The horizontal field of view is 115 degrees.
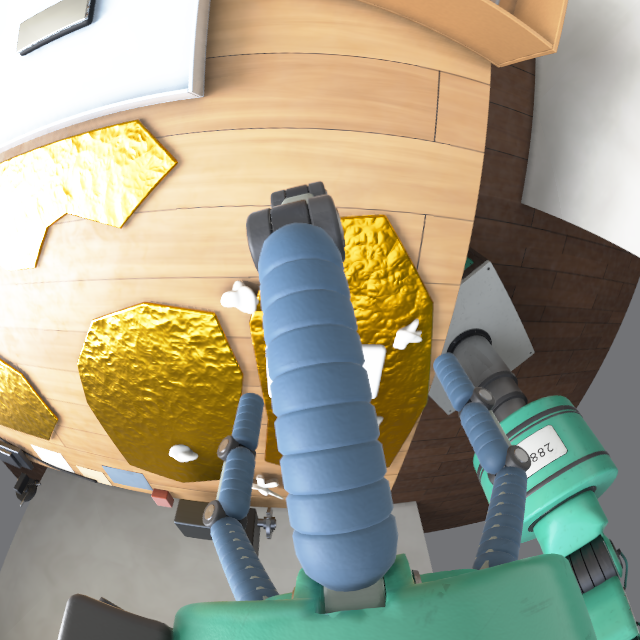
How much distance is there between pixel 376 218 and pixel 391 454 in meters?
0.598

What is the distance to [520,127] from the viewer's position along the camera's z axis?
96.8cm

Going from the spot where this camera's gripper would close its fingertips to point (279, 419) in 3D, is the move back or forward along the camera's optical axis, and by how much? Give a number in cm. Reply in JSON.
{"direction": "back", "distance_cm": 13.1}

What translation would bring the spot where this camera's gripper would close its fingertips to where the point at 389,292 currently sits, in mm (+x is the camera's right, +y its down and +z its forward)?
(109, -55, 355)

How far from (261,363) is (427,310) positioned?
1.066 ft

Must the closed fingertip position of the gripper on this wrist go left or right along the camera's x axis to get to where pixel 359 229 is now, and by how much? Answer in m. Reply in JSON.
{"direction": "right", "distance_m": 0.052}

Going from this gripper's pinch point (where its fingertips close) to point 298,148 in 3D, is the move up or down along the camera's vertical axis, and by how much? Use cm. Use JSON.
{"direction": "up", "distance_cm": 25.9}

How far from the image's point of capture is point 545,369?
1.647 metres

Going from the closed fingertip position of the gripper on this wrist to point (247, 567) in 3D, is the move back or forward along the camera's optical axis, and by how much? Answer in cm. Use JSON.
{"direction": "back", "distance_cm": 8.3}

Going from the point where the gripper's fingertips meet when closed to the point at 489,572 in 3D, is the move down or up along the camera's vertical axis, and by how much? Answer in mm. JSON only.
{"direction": "down", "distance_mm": 29}

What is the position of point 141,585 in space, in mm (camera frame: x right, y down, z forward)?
(-1311, 1949, 1487)

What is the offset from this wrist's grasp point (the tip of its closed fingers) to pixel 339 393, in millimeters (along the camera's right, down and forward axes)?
(-7, 2, -133)

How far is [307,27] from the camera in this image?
319 millimetres

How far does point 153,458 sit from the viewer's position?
0.761 meters

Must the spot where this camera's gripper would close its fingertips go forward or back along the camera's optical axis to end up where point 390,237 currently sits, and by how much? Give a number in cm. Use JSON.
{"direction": "forward", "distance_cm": 30.6}

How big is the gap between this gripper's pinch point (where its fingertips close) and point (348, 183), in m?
0.347

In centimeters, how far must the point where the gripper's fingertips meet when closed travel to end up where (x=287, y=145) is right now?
35.9

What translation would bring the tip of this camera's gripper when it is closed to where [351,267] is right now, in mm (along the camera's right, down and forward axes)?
(41, -93, 330)

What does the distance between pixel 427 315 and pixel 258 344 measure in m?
0.314

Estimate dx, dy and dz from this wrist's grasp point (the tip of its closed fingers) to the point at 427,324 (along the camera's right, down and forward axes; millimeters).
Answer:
(190, 0, 391)
